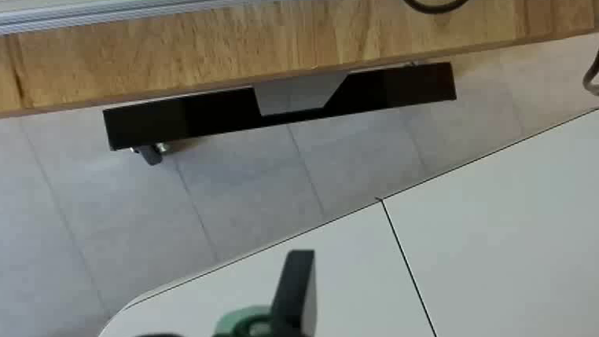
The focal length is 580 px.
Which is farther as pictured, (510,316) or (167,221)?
(167,221)

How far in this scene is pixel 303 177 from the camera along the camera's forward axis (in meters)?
1.190

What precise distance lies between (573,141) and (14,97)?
1.377 ft

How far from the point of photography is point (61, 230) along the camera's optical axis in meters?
1.158

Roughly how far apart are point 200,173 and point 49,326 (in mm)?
409

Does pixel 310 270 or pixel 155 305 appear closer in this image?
pixel 310 270

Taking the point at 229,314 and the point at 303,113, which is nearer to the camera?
the point at 229,314

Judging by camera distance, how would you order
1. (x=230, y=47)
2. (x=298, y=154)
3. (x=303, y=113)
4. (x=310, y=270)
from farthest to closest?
(x=298, y=154) → (x=303, y=113) → (x=230, y=47) → (x=310, y=270)

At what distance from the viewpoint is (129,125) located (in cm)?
102.7

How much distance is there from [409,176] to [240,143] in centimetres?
35.6

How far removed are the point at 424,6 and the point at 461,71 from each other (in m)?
0.875

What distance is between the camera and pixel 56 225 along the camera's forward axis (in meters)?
1.157

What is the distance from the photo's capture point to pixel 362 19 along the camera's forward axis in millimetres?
436

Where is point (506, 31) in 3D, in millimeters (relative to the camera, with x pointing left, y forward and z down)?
(-164, 446, -109)

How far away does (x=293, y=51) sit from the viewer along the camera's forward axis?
0.433 metres

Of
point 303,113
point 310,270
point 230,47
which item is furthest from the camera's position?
point 303,113

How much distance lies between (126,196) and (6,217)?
0.219 m

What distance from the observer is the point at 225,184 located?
117.8 cm

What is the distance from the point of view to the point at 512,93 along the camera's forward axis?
1.220m

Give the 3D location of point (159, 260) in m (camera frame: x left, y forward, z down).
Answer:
(0.272, 1.169, 0.183)

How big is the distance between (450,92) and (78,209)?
750 mm

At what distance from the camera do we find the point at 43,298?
3.799 feet

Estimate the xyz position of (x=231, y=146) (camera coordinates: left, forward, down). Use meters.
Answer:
(0.133, 1.178, -0.043)
